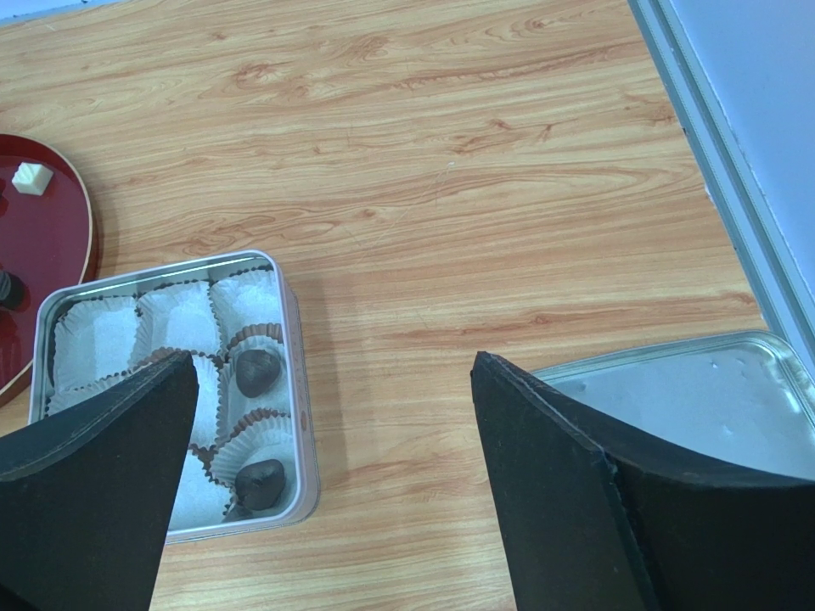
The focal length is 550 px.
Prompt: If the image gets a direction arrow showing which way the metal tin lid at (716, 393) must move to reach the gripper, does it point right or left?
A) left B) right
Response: A

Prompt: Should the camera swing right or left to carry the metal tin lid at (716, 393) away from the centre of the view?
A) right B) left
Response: B

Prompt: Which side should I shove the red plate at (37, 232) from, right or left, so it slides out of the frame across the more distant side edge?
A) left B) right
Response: A

